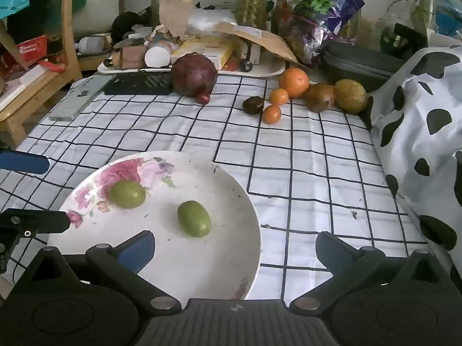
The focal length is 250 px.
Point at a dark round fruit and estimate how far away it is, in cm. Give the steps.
Location: (253, 105)
Endpoints: (241, 105), (264, 105)
Size in the image = 264 − 241 = 23 px
Actual size ≈ 3.4 cm
Distance = focal length × actual size ÷ size in the image = 250 × 3.4 ÷ 23 = 37.0 cm
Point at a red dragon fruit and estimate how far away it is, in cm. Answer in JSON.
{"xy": [193, 79], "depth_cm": 35.9}
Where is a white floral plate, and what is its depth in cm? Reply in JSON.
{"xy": [206, 260], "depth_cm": 20.7}
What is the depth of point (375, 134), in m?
0.327
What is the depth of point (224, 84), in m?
0.430
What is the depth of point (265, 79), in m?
0.443
